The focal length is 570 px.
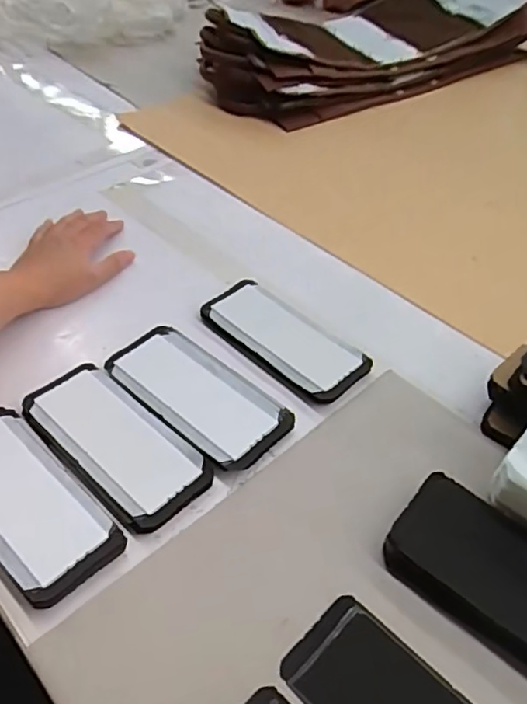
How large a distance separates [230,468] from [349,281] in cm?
25.4

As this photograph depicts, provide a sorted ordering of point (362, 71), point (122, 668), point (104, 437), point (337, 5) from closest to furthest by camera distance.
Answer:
point (122, 668) → point (104, 437) → point (362, 71) → point (337, 5)

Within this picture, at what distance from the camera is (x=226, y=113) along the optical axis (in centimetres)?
84.8

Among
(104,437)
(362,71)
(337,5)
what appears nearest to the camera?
(104,437)

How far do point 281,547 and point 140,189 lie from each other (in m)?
0.508

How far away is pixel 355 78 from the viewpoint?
0.858 metres

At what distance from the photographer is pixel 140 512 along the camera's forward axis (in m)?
0.398

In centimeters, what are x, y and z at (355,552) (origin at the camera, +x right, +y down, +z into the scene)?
(6.4, 14.0, 39.4)

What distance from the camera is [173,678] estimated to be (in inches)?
13.16

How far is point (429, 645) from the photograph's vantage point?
356 millimetres

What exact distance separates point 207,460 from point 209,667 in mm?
144

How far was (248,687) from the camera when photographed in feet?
1.089

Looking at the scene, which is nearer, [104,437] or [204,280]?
[104,437]

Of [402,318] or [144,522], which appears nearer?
[144,522]

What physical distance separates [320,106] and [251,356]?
47.7 cm

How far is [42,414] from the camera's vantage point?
0.455 meters

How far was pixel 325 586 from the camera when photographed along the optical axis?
1.236 feet

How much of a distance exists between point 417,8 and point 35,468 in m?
0.952

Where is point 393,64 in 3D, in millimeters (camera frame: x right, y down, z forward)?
(196, -433, 888)

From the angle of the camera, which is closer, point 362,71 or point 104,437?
point 104,437

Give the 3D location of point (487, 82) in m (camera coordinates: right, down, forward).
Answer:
(0.348, -0.418, 0.919)

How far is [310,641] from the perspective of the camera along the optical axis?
35.2 centimetres

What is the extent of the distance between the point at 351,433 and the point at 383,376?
0.232 ft
